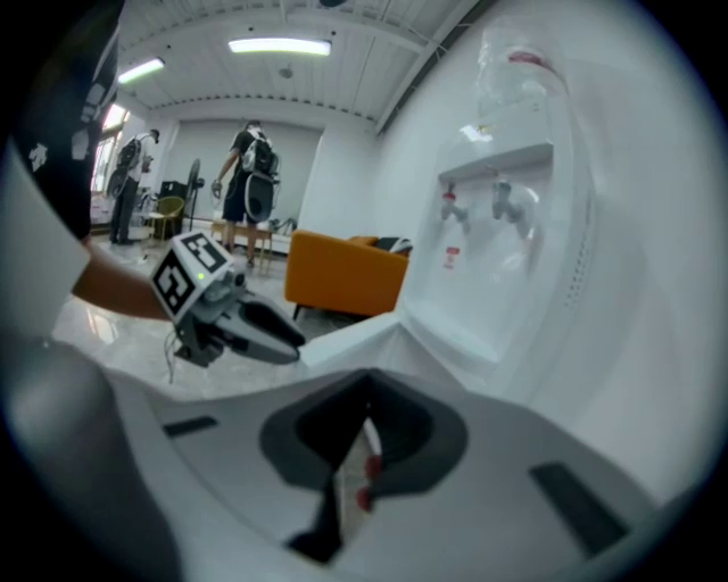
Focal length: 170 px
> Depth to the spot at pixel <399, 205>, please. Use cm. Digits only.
142.0
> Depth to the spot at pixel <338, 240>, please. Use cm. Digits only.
88.0
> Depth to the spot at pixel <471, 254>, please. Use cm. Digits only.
27.3
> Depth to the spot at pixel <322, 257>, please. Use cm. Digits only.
87.5
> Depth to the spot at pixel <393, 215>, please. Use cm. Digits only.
153.9
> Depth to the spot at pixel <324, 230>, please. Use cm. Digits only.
286.6
